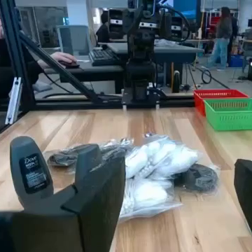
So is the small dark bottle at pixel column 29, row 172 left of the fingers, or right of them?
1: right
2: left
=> 2
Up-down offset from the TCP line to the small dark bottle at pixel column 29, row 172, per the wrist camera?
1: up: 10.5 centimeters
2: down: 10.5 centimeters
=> 2
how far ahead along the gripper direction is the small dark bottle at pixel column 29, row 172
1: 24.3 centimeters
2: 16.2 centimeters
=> 2
